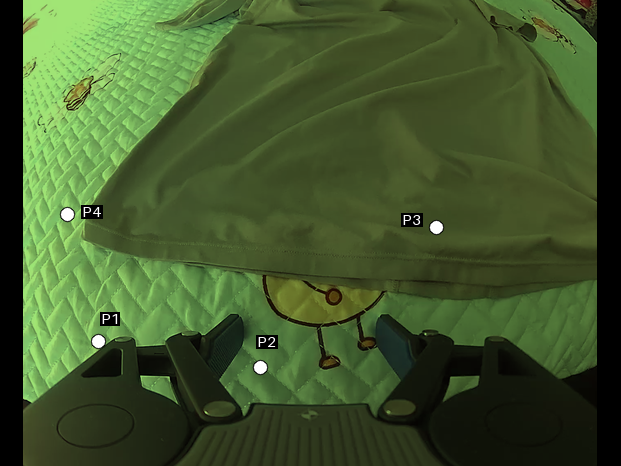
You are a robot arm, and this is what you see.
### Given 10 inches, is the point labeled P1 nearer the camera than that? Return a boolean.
True

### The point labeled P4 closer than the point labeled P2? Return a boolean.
False

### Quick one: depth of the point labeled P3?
6.9 inches

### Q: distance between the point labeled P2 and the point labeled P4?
8.0 inches

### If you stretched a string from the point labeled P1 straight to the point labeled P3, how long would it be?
8.8 inches

